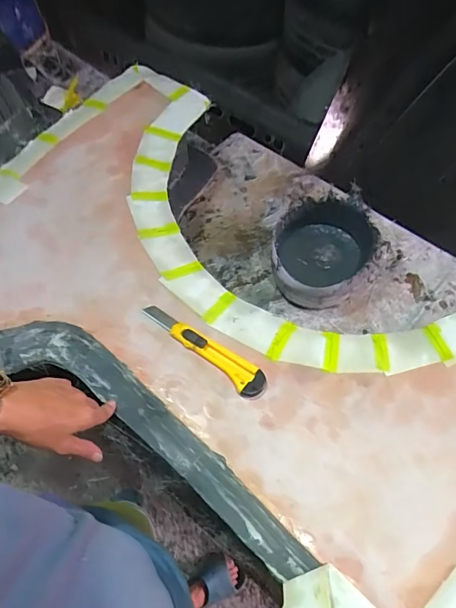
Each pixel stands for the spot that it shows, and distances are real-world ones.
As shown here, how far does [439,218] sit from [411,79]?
400 millimetres

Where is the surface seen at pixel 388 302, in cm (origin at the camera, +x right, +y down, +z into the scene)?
(29.6, 0.7, 78.3)

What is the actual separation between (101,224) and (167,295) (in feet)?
0.527

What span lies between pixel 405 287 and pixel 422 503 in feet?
1.503

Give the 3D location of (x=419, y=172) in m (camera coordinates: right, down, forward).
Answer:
(0.597, -0.382, 1.407)

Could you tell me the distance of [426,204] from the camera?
4.680ft

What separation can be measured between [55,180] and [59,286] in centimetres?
19.2

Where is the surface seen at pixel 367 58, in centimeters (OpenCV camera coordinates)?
(40.4, -67.7, 137.7)

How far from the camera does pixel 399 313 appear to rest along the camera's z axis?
0.771m

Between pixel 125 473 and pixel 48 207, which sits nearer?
pixel 48 207

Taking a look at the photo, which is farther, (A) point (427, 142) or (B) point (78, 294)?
(A) point (427, 142)

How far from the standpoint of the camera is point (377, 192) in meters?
1.481

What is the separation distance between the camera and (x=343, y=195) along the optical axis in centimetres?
78.8

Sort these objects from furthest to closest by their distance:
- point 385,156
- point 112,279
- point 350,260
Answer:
point 385,156 > point 350,260 > point 112,279

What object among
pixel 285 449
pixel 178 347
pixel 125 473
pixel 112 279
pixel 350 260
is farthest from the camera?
pixel 125 473

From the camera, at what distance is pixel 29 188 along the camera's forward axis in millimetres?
669

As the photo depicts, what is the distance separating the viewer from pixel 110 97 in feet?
2.713

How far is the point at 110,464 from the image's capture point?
1265 mm

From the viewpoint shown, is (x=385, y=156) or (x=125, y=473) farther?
(x=385, y=156)

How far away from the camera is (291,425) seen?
18.90 inches

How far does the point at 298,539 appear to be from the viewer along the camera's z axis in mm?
415

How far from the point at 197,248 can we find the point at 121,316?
337 mm

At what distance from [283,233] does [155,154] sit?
0.836ft
